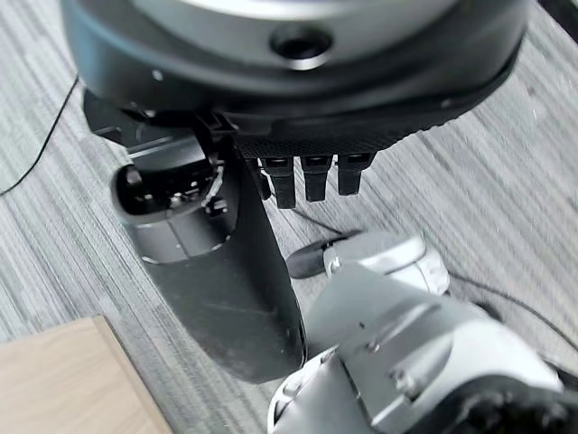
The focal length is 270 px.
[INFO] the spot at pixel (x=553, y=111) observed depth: 56.1 centimeters.
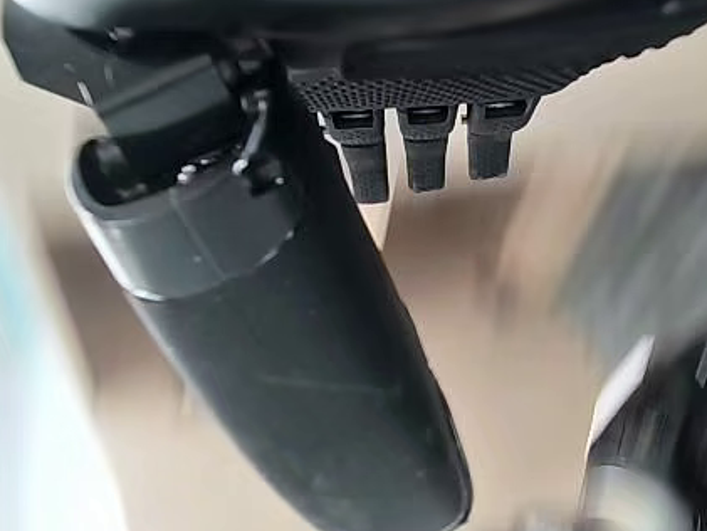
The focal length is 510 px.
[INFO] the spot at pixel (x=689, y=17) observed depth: 5.9 centimeters.
